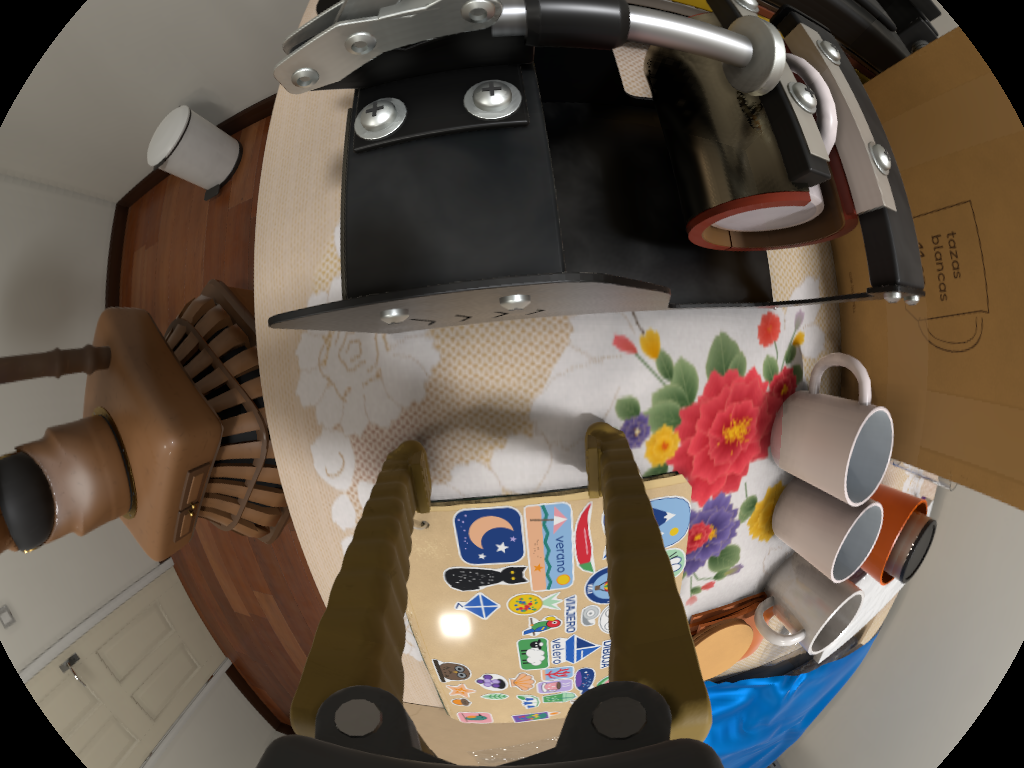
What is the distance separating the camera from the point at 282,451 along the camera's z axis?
0.793ft

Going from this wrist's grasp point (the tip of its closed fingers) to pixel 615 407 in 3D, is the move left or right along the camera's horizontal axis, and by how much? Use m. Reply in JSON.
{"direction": "right", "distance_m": 0.077}

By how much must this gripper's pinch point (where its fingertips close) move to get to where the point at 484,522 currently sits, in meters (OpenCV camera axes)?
(-0.017, 0.049, 0.012)

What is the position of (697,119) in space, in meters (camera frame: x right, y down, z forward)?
(0.090, -0.128, 0.116)

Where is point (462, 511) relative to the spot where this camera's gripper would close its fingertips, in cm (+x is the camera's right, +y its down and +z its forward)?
(-3.3, 4.1, 1.1)

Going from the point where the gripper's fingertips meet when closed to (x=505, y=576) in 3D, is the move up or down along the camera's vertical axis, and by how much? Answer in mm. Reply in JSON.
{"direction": "down", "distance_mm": 101}

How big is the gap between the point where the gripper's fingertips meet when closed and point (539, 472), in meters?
0.030

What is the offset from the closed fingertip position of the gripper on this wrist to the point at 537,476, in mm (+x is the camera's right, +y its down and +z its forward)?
(22, 14, 16)

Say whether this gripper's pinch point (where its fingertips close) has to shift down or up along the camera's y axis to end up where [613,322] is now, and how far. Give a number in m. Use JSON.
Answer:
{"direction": "up", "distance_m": 0.095}

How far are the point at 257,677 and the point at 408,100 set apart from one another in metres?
2.858

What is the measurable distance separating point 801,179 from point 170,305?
1854mm

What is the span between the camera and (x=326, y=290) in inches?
8.92

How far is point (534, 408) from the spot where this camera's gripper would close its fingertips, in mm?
42

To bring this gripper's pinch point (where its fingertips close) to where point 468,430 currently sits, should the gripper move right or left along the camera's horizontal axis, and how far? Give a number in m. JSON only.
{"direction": "left", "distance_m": 0.027}

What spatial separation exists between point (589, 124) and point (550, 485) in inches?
10.93

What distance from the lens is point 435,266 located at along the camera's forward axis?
0.341ft

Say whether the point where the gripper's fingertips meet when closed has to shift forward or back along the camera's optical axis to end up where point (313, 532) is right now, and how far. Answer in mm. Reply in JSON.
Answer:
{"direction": "forward", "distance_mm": 23}

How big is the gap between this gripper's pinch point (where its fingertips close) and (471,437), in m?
0.031

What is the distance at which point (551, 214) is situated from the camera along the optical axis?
0.102 m

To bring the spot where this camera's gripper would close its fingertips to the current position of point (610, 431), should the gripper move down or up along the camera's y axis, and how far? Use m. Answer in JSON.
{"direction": "up", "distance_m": 0.022}
